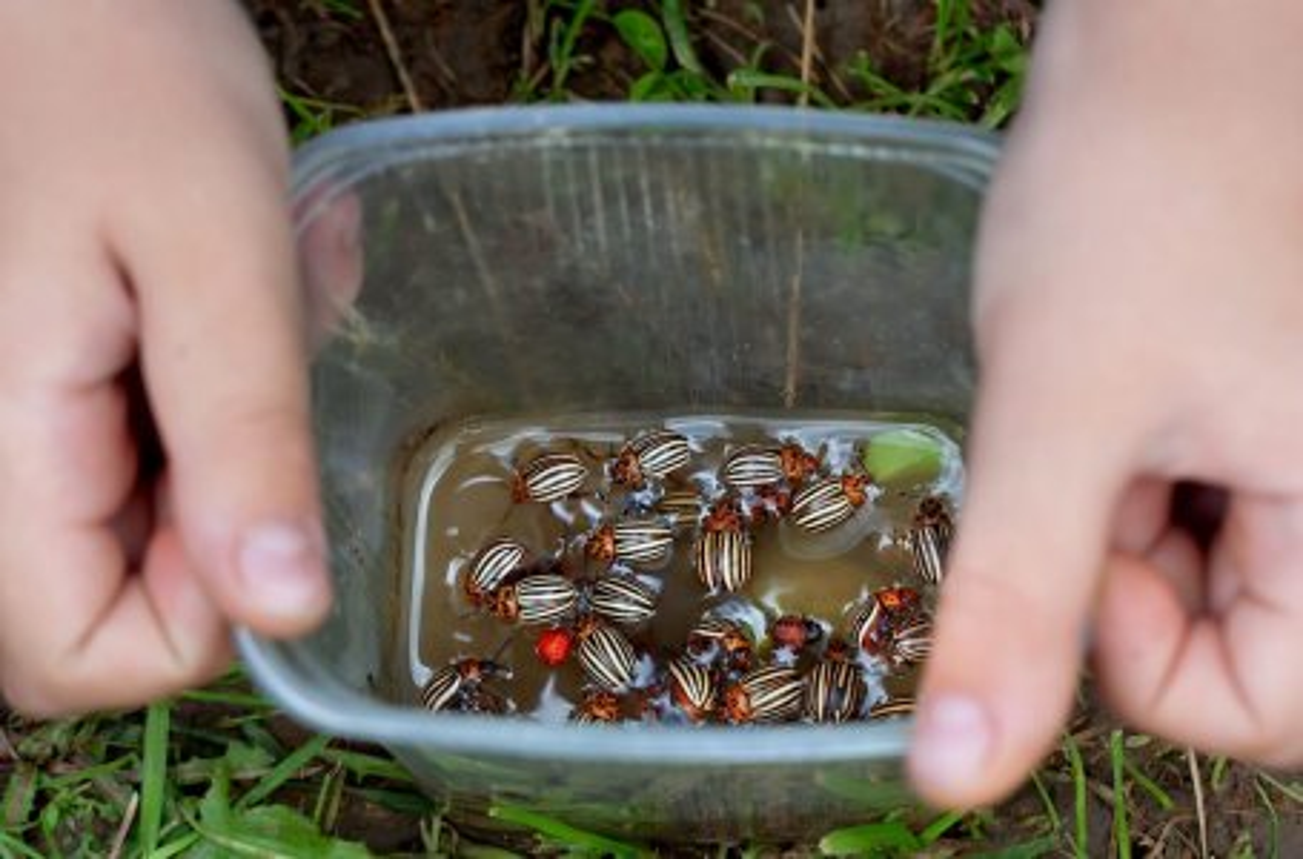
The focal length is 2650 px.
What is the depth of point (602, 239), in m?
0.336
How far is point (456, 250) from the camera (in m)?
0.335
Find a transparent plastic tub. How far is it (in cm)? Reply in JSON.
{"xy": [611, 330], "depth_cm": 35.3}
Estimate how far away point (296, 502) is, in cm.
26.6
